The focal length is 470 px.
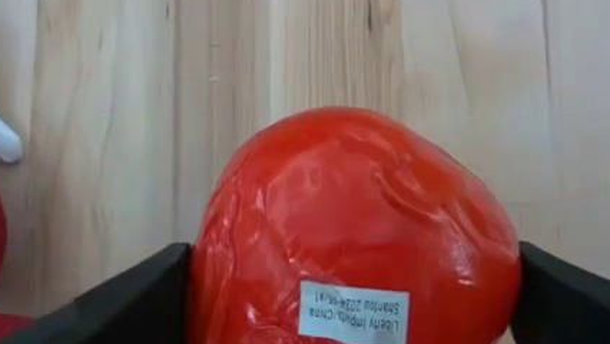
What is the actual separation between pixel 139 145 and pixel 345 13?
0.082m

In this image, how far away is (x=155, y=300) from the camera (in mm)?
82

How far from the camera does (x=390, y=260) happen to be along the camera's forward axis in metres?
0.083

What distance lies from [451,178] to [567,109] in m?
0.076

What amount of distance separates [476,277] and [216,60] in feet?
0.368

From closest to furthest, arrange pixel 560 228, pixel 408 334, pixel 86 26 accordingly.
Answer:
pixel 408 334
pixel 560 228
pixel 86 26

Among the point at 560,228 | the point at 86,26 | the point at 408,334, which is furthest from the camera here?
the point at 86,26

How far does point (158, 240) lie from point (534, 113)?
12.6 cm

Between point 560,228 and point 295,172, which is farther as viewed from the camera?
point 560,228

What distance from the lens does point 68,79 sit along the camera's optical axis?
0.166 meters

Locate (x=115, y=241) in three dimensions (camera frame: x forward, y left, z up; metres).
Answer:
(0.155, 0.064, -0.023)

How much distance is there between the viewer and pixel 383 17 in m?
0.153

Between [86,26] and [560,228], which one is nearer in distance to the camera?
[560,228]

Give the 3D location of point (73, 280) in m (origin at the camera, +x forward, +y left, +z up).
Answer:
(0.155, 0.078, -0.037)

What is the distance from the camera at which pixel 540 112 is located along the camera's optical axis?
0.142 m

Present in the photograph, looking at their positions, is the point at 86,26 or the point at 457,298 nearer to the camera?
the point at 457,298

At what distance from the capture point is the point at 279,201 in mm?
88

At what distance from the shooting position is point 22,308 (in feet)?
0.512

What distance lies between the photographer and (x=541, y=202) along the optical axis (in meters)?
0.139

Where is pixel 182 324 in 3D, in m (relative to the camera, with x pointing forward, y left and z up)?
(0.094, 0.025, -0.031)

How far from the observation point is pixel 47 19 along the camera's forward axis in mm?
170

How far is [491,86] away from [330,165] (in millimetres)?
82
